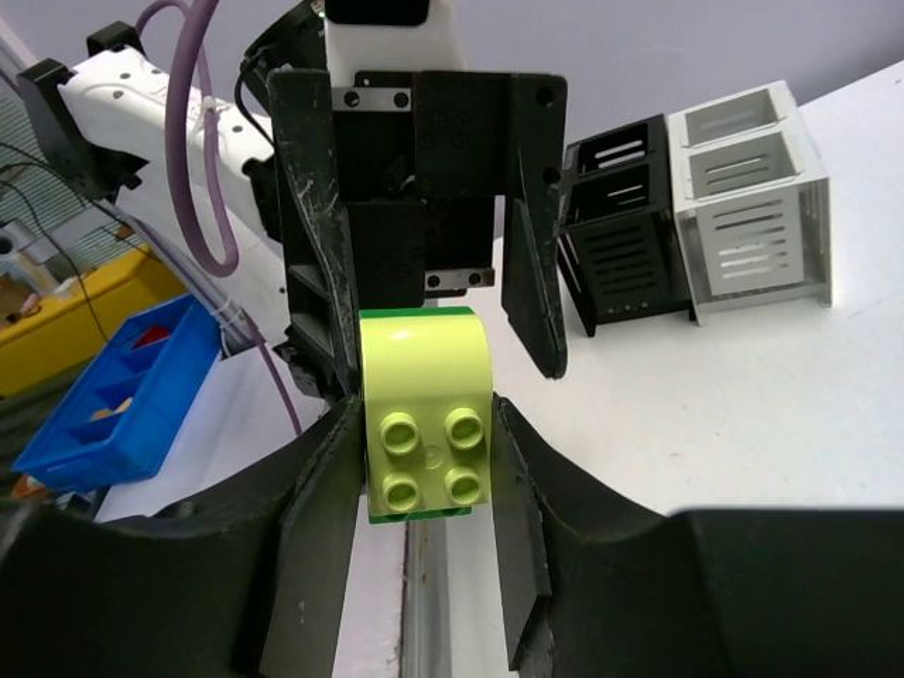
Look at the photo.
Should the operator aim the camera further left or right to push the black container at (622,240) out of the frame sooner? left
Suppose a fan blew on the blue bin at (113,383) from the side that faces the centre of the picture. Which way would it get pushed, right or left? left
